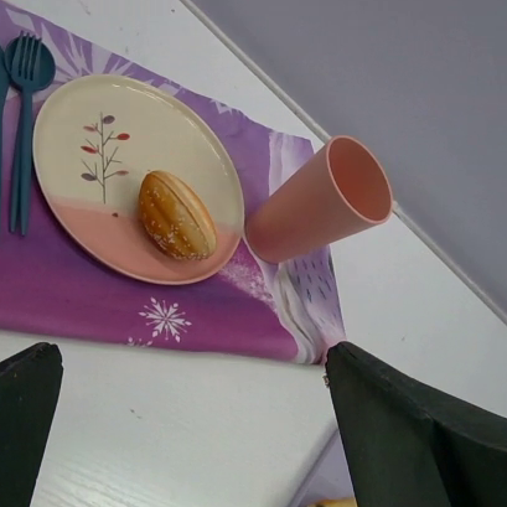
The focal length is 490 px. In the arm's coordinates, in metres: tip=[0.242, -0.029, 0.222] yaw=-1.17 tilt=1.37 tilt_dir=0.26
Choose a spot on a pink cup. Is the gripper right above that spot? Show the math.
Pink cup: at (337, 195)
Going straight down, the gripper lands at: (14, 443)
Error right in the image ≈ 0.191 m
Error up in the image ≈ 0.196 m
Image right, in the arm's axes = (cos(yaw), sin(yaw)) = (cos(-1.17), sin(-1.17)) = (0.390, -0.921)
Image up, in the arm's axes = (-sin(yaw), cos(yaw)) = (0.921, 0.390)
Move = error right · image right + error up · image up = 0.191 · (0.390, -0.921) + 0.196 · (0.921, 0.390) = (0.255, -0.099) m
Target = tip + move = (0.242, -0.029) + (0.255, -0.099) = (0.497, -0.128) m
Length of the move = √(0.255² + (-0.099)²) = 0.274 m
Lined up (within 0.02 m)? 0.274 ≥ 0.02, so no
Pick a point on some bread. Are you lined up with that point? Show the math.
Bread: at (175, 216)
Going straight down, the gripper lands at: (14, 443)
Error right in the image ≈ 0.082 m
Error up in the image ≈ 0.175 m
Image right, in the arm's axes = (cos(yaw), sin(yaw)) = (cos(-1.17), sin(-1.17)) = (0.390, -0.921)
Image up, in the arm's axes = (-sin(yaw), cos(yaw)) = (0.921, 0.390)
Move = error right · image right + error up · image up = 0.082 · (0.390, -0.921) + 0.175 · (0.921, 0.390) = (0.193, -0.007) m
Target = tip + move = (0.242, -0.029) + (0.193, -0.007) = (0.435, -0.036) m
Length of the move = √(0.193² + (-0.007)²) = 0.193 m
Lined up (within 0.02 m)? 0.193 ≥ 0.02, so no
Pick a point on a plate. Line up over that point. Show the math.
Plate: at (108, 129)
Going straight down, the gripper lands at: (14, 443)
Error right in the image ≈ 0.032 m
Error up in the image ≈ 0.271 m
Image right, in the arm's axes = (cos(yaw), sin(yaw)) = (cos(-1.17), sin(-1.17)) = (0.390, -0.921)
Image up, in the arm's axes = (-sin(yaw), cos(yaw)) = (0.921, 0.390)
Move = error right · image right + error up · image up = 0.032 · (0.390, -0.921) + 0.271 · (0.921, 0.390) = (0.262, 0.076) m
Target = tip + move = (0.242, -0.029) + (0.262, 0.076) = (0.504, 0.047) m
Length of the move = √(0.262² + 0.076²) = 0.273 m
Lined up before moving (within 0.02 m)? 0.273 ≥ 0.02, so no
